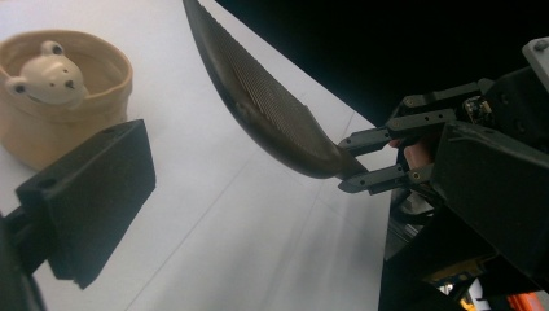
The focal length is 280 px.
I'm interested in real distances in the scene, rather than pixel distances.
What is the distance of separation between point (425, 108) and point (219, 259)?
202 mm

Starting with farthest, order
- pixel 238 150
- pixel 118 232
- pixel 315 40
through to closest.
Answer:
pixel 315 40
pixel 238 150
pixel 118 232

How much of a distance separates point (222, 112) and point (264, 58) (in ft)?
0.57

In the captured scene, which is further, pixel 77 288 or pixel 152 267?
pixel 152 267

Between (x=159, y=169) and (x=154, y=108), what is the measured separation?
0.254 feet

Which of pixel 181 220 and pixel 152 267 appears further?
pixel 181 220

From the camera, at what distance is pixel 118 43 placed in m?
0.33

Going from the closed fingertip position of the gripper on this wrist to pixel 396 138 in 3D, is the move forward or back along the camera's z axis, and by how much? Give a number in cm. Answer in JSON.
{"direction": "forward", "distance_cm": 9.2}

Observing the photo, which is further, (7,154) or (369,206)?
(369,206)

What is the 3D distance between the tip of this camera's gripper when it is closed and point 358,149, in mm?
102

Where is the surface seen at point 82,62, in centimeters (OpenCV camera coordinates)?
(-15.2, -7.3, 22.0)

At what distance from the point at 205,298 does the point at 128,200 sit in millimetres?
174

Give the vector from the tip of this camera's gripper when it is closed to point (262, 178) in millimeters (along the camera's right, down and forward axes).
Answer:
(-19, 30, 211)

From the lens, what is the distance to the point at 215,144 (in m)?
0.32

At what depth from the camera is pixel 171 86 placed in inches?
13.13

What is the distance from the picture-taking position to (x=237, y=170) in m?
0.31

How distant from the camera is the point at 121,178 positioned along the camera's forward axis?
0.07 m

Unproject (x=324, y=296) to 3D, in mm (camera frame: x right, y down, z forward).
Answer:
(48, 135, 269)

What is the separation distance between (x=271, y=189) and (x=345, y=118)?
239 millimetres

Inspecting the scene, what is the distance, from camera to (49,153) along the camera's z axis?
0.639ft

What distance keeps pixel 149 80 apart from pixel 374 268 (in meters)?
0.34

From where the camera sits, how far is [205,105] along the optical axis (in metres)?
0.34

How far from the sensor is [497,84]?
0.18 meters

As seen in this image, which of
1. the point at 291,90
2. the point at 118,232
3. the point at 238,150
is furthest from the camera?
the point at 291,90

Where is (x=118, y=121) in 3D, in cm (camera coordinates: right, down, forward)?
(-12.4, -2.7, 22.3)

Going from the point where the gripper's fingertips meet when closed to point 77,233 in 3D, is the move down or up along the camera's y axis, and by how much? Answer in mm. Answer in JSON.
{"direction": "down", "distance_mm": 21}

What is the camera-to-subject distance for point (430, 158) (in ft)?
0.73
